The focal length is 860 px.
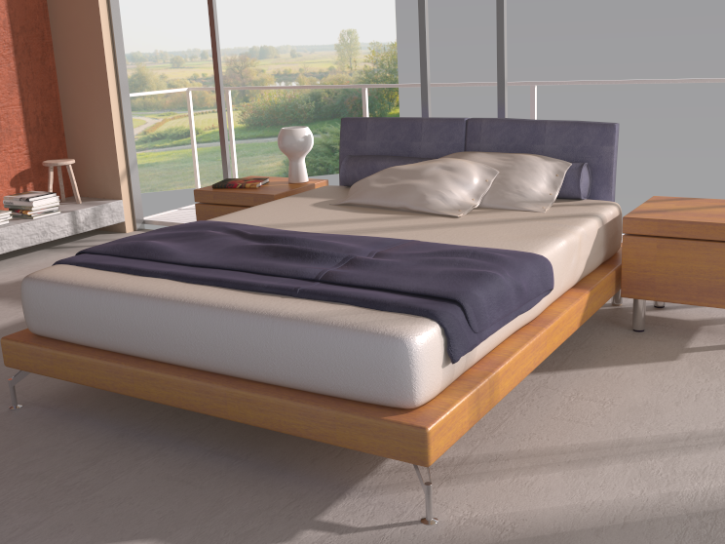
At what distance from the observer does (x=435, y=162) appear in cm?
446

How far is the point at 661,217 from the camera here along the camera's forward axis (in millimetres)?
3893

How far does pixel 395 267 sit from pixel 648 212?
1.53 m

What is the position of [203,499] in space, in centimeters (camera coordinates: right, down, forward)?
(-51, 73, 280)

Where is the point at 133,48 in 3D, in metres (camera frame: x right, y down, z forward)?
(-5.97, -5.84, 22.57)

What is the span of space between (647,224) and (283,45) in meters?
21.1

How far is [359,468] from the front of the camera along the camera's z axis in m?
2.95

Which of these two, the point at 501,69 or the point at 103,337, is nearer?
the point at 103,337

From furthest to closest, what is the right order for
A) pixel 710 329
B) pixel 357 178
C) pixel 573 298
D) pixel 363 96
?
pixel 363 96
pixel 357 178
pixel 710 329
pixel 573 298

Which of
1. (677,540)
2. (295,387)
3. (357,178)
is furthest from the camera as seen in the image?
(357,178)

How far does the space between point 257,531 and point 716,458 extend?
1.53m

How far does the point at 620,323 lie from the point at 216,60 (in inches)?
138

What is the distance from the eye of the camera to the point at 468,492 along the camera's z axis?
2751mm

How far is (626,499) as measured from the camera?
2.66m

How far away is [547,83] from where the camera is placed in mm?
5706

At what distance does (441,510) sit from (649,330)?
190 cm

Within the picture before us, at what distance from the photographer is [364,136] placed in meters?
5.15

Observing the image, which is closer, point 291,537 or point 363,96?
point 291,537

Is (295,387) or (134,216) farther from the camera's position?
(134,216)

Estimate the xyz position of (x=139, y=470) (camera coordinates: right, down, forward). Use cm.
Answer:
(-77, 69, 302)

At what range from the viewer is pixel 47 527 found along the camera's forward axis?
106 inches

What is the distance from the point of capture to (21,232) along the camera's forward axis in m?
6.12

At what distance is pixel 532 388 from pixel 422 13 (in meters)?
2.68
